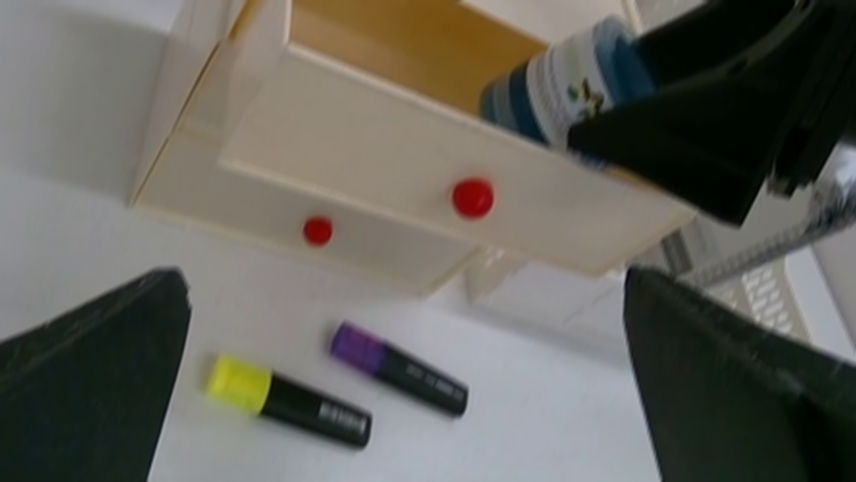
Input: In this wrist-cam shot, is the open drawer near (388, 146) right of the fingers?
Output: no
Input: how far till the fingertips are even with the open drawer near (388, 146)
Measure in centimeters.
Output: 13.8 cm
